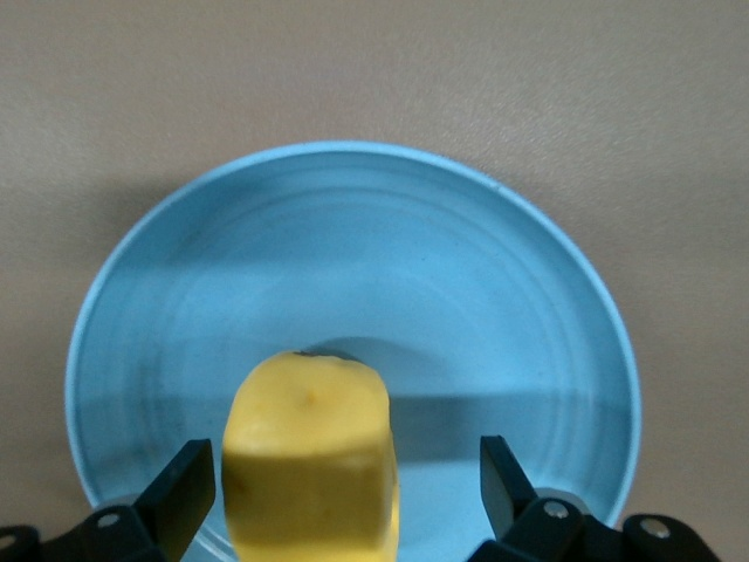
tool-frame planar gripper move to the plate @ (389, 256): right: 15 mm / up: 69 mm
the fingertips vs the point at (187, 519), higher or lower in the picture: higher
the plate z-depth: 158 mm
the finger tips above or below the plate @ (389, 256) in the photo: below
